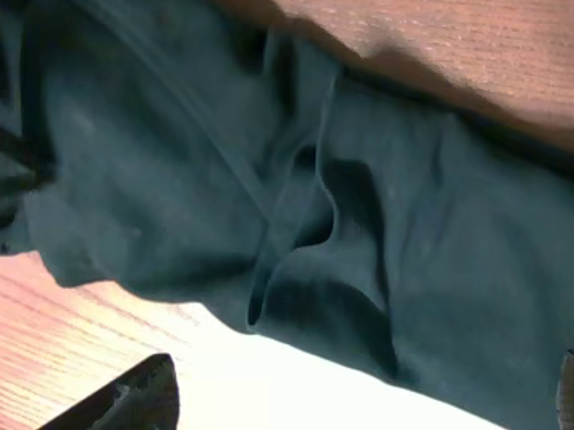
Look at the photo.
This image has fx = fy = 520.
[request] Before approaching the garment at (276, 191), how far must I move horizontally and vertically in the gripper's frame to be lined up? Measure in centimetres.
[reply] It's 4.5 cm left and 3.0 cm down.
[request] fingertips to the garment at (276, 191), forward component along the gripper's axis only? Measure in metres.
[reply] Still 0.167 m.
